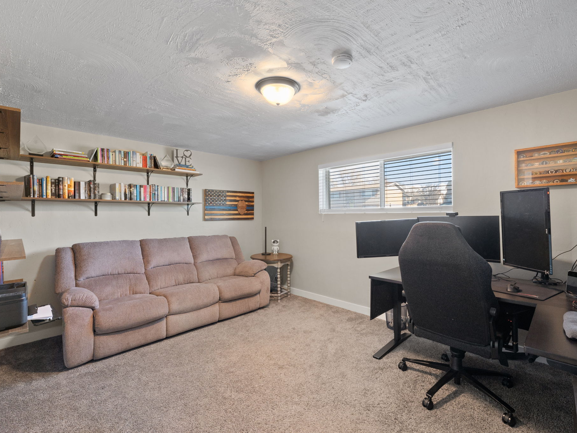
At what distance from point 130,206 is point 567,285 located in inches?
174

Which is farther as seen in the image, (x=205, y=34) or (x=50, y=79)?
(x=50, y=79)

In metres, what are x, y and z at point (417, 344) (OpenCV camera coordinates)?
(1.27, 1.25, 2.85)

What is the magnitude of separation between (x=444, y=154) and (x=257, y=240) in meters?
3.28

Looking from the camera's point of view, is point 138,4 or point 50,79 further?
point 50,79

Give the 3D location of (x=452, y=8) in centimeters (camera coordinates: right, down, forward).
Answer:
(80, -102, 141)

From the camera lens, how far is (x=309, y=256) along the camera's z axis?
14.8 ft

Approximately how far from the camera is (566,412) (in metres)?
1.79

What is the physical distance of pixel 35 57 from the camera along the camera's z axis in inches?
74.6

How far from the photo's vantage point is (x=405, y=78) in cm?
212

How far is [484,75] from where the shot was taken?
206 centimetres

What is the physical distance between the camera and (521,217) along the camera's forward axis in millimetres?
2149

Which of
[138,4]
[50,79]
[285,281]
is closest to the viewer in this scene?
[138,4]

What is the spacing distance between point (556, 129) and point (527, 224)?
36.6 inches

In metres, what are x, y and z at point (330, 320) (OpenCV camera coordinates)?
(0.51, 1.26, 3.56)

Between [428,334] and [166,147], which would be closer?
[428,334]

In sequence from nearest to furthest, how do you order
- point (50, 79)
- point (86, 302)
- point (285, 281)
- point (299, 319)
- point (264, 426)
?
point (264, 426) < point (50, 79) < point (86, 302) < point (299, 319) < point (285, 281)

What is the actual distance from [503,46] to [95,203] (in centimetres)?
412

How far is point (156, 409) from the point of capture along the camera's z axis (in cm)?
201

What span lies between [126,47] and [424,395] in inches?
118

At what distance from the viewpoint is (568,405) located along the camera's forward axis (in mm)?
1856

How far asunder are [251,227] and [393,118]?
9.93ft

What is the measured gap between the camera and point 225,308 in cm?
358
